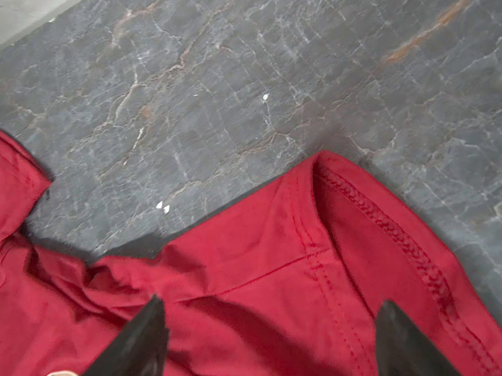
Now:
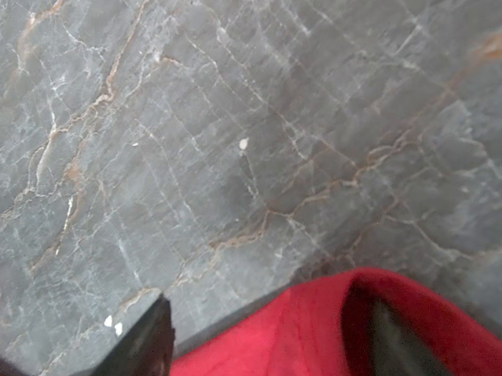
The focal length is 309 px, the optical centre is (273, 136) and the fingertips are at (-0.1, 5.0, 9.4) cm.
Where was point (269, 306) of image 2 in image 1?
[271, 184]
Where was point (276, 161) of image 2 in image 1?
[283, 106]
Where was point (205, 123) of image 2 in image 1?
[243, 84]
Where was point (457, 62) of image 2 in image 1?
[376, 62]
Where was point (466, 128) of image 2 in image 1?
[377, 92]
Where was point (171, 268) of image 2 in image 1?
[210, 168]
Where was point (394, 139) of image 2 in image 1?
[345, 96]
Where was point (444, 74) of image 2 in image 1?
[370, 67]
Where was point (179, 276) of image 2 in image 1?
[215, 172]
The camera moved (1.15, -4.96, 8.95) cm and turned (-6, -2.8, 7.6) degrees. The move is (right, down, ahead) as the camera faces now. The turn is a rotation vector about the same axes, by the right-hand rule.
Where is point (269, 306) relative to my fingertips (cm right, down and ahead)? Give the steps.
In image 1: (271, 184)
Lens distortion: small
Corrected for the turn = (271, 184) rotated by (6, 2.8, -7.6) degrees = (290, 150)
Parallax in y = 150 − 306 = -156 px
Pixels from centre = 150 − 136 = 14 px
Depth = (focal length × move down − pixels from centre × move ahead) / parallax = (309 × (-4.96) − 14 × 8.95) / (-156) = (-1532.64 − 125.3) / (-156) = -1657.94 / (-156) = 10.6 cm
Right of the camera ≈ -0.1 cm
Down from the camera ≈ 5.5 cm
Offset = (right, down, depth) − fingertips = (-0.1, 5.5, 10.6) − (-0.1, 5.0, 9.4) = (0.0, 0.5, 1.2) cm
Is that point where the fingertips would close? maybe
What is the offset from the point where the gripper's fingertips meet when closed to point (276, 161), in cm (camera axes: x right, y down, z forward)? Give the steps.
In image 1: (283, 106)
Lens distortion: small
Corrected for the turn = (283, 106) rotated by (6, 2.8, -7.6) degrees = (292, 71)
Parallax in y = 71 − 161 = -90 px
Pixels from centre = 71 − 136 = -65 px
Depth = (focal length × move down − pixels from centre × move ahead) / parallax = (309 × (-4.96) − (-65) × 8.95) / (-90) = (-1532.64 − (-581.75)) / (-90) = -950.89 / (-90) = 10.6 cm
Right of the camera = (x − centre x) × depth / focal length = (276 − 273) × 10.6 / 309 = 0.1 cm
Down from the camera = (y − centre y) × depth / focal length = (161 − 136) × 10.6 / 309 = 0.9 cm
Offset = (right, down, depth) − fingertips = (0.1, 0.9, 10.6) − (-0.1, 5.0, 9.4) = (0.2, -4.1, 1.2) cm
Is that point where the fingertips would close? no
